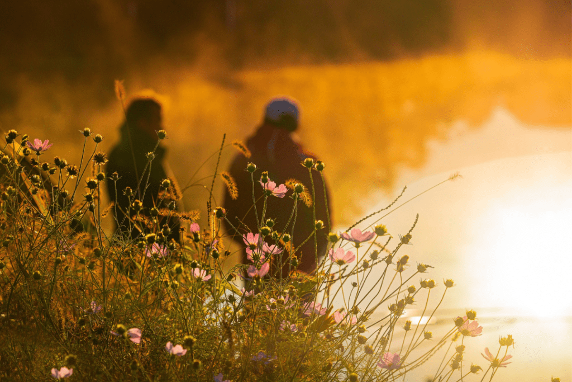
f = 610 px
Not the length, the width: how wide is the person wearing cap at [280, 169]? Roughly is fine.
0.5 m

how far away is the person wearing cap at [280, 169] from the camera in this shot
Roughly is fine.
2.9 m

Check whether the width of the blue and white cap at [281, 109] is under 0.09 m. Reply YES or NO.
NO

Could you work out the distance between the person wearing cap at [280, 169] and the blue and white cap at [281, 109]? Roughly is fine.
0.4 m

